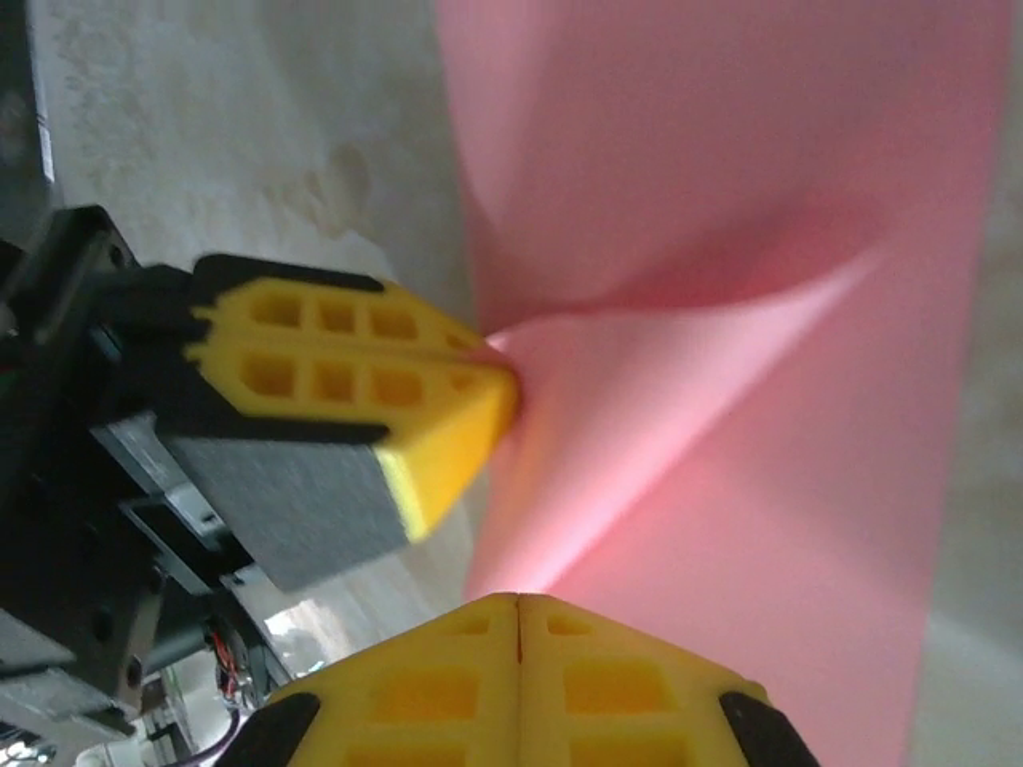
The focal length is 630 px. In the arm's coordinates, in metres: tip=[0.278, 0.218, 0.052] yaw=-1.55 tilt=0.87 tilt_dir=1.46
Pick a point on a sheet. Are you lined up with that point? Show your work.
Sheet: at (720, 240)
Going straight down, the gripper lands at: (683, 526)
Error right in the picture: about 0.002 m
Error up in the picture: about 0.053 m
Picture right, in the arm's axes = (cos(yaw), sin(yaw)) = (cos(-1.55), sin(-1.55)) = (0.021, -1.000)
Picture up, in the arm's axes = (-sin(yaw), cos(yaw)) = (1.000, 0.021)
Move = error right * picture right + error up * picture up = 0.002 * (0.021, -1.000) + 0.053 * (1.000, 0.021) = (0.053, -0.001) m
Target = tip + move = (0.278, 0.218) + (0.053, -0.001) = (0.331, 0.217) m
Distance to move = sqrt(0.053^2 + (-0.001)^2) = 0.053 m
Lined up (within 0.02 m)? 0.053 >= 0.02, so no
